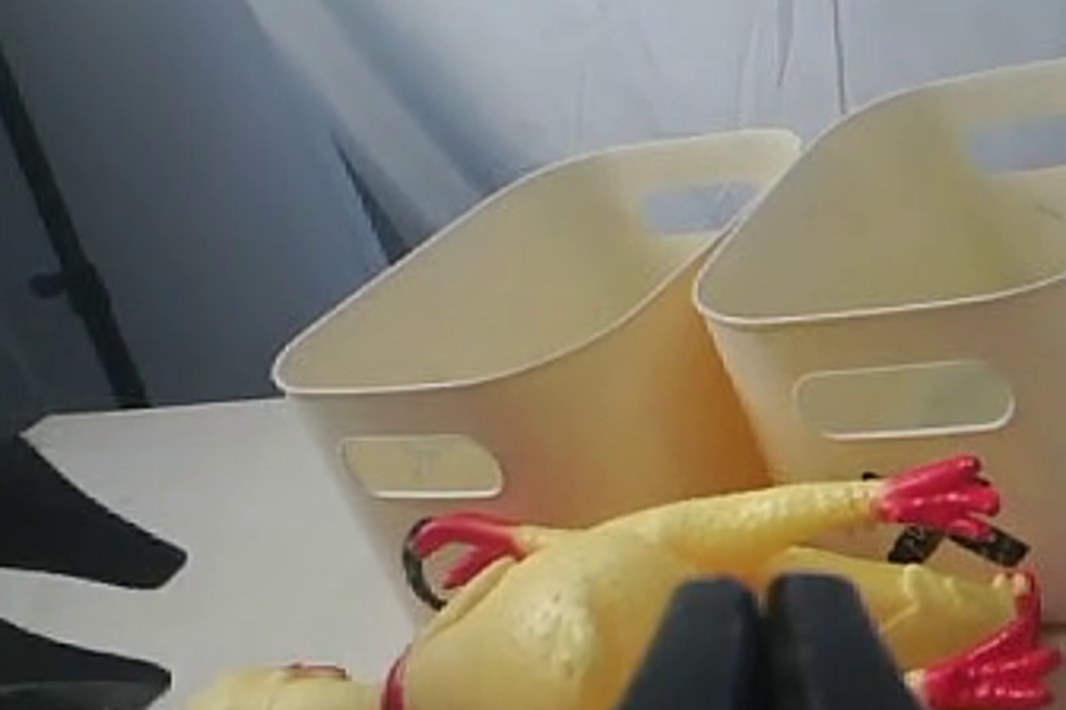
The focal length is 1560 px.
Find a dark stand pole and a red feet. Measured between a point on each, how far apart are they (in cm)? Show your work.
Dark stand pole: pixel (74, 277), depth ~ 120.8 cm
Red feet: pixel (1004, 673), depth ~ 44.9 cm
Offset in the image plane ~ 60.8 cm
Depth offset = 120.8 - 44.9 = 75.9 cm
Distance = sqrt(offset in the image plane**2 + depth offset**2) = sqrt(60.8**2 + 75.9**2) = 97.2 cm
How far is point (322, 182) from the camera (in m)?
1.311
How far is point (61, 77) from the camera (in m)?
1.377
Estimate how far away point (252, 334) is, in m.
1.449
